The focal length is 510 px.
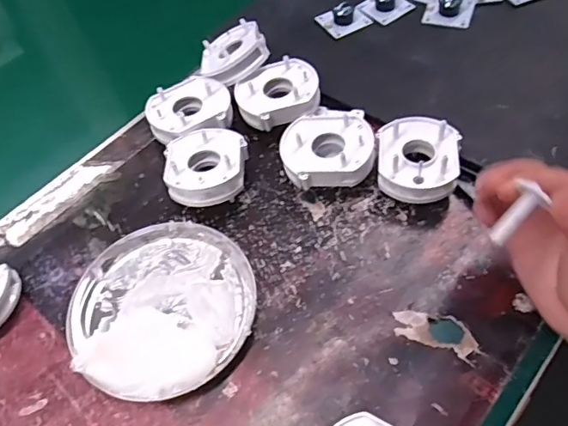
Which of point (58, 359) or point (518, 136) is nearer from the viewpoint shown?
point (58, 359)

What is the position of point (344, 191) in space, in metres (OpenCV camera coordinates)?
(0.048, -0.017, 0.404)

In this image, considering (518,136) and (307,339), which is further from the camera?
(518,136)

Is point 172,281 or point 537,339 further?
point 172,281

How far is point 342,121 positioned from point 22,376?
0.293 meters

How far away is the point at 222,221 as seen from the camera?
0.400 m

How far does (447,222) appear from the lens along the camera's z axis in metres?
0.380

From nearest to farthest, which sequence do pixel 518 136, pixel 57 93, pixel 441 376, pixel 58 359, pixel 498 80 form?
pixel 441 376
pixel 58 359
pixel 518 136
pixel 498 80
pixel 57 93

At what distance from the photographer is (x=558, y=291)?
290 millimetres

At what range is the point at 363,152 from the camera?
382 millimetres

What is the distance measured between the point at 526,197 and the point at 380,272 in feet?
0.433

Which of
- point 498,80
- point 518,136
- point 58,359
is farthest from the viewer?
point 498,80

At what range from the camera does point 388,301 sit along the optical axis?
0.347 metres

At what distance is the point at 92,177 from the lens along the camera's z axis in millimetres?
441

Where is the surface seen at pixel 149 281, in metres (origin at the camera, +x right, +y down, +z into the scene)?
(-0.099, 0.050, 0.375)

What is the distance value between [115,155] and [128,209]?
6.4cm

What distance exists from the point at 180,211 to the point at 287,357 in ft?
0.485

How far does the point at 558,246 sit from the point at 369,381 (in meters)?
0.136

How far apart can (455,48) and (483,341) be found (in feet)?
0.922

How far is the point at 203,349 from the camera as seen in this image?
1.097ft

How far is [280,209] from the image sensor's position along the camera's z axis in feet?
1.318

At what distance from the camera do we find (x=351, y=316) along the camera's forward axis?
1.128 feet

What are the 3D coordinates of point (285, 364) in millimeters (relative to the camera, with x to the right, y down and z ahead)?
(1, 98, 330)
